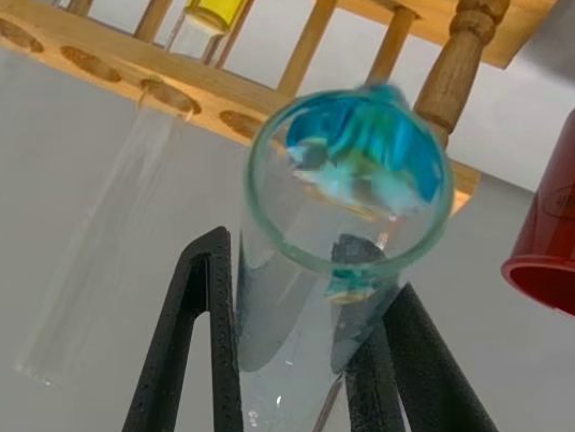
Q: ok so the surface at x=555, y=173 and the surface at x=475, y=121, which one is further away from the camera in this shot
A: I think the surface at x=475, y=121.
Q: Of the surface at x=534, y=17 and the surface at x=342, y=41, which one is farther from the camera?
A: The surface at x=342, y=41, by depth.
Q: What's the camera depth reading for the surface at x=195, y=143?
A: It's about 44.5 cm away.
Q: the depth at the surface at x=161, y=74?
A: Close to 21.7 cm.
